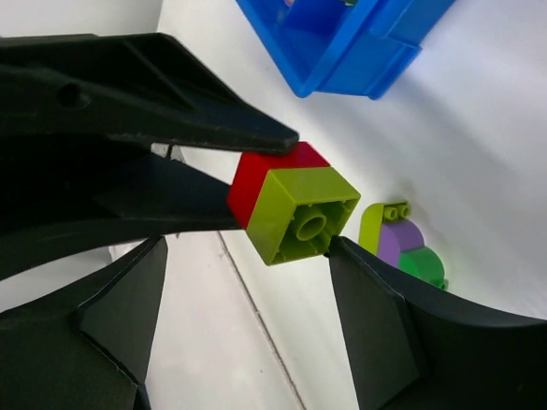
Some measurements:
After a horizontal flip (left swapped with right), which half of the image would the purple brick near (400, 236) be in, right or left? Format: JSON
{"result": "left"}

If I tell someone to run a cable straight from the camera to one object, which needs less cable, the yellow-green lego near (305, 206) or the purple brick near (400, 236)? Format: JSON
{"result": "the yellow-green lego"}

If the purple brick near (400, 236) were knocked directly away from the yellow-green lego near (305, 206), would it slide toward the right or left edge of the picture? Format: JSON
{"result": "right"}

